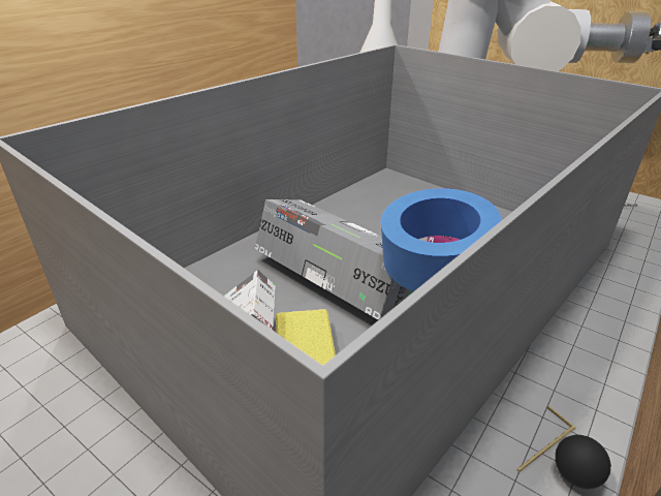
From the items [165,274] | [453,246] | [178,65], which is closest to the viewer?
[165,274]

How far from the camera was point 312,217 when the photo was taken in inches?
22.87

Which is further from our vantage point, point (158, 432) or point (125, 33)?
point (125, 33)

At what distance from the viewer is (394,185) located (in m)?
0.84

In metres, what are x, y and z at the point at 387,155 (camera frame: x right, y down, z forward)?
(0.107, -0.172, 0.889)

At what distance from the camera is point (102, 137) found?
48.7 cm

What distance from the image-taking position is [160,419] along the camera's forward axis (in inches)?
16.23

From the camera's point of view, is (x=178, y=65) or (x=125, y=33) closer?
(x=125, y=33)

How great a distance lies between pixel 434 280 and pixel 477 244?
0.156ft

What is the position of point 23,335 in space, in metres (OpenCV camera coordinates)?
(-0.339, 0.096, 0.527)

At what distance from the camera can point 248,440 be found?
0.28 meters

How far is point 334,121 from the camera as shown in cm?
74.3

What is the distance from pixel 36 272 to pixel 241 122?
468mm

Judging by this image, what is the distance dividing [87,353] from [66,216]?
210 mm

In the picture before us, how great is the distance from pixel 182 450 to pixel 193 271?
0.27 metres

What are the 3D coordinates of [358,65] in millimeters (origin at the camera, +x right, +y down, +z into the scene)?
(44, -281, 737)

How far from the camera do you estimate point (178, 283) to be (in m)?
0.26

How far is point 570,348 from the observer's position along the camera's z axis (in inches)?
20.26

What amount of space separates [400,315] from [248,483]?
0.18 m

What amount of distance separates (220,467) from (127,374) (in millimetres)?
138

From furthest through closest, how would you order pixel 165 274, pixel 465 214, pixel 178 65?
1. pixel 178 65
2. pixel 465 214
3. pixel 165 274

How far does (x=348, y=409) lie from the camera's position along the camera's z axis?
0.737 ft
